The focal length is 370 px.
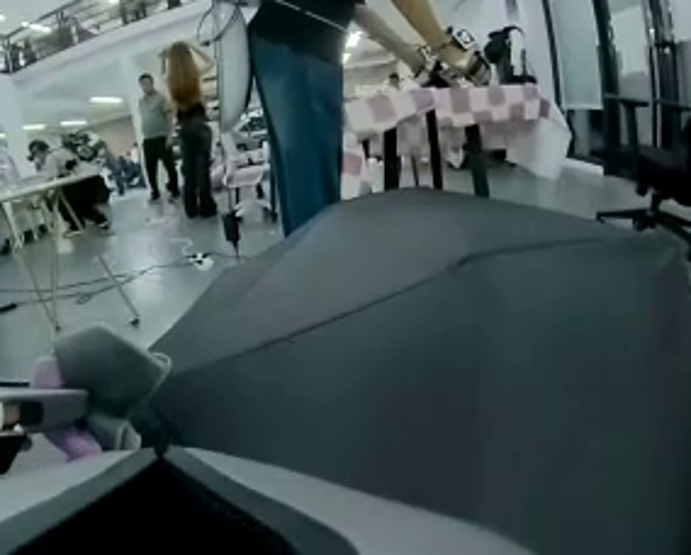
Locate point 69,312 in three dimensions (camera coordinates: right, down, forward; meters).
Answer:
(-1.297, 0.188, 1.428)

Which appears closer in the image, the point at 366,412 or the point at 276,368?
the point at 366,412

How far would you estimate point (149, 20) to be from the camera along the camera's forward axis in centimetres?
403.6

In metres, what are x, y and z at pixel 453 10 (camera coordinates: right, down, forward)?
(1.954, -3.845, 5.272)

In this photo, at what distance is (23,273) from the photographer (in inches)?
78.90

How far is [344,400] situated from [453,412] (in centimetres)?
7.2

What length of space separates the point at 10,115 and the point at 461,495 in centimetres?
526.8

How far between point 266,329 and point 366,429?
146 mm

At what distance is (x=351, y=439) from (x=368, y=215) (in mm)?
273

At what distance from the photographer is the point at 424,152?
180.6 centimetres

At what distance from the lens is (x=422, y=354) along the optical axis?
26.4 cm

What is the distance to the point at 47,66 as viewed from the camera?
390.5cm

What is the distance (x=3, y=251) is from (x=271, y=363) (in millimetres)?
4069

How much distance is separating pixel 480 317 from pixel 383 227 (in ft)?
0.53

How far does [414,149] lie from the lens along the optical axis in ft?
5.98

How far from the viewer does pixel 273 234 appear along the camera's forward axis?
2.47 meters

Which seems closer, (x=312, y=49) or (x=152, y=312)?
(x=312, y=49)

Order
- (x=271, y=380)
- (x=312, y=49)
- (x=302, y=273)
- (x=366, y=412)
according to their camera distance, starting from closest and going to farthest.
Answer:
(x=366, y=412) → (x=271, y=380) → (x=302, y=273) → (x=312, y=49)

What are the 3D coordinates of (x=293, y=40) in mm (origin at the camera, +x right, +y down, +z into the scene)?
(-101, -705, 1016)

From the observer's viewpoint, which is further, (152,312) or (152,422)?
(152,312)

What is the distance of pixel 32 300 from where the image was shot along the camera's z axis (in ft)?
5.13

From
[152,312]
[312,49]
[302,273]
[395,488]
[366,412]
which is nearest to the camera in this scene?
[395,488]

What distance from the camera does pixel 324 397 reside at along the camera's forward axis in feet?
0.88
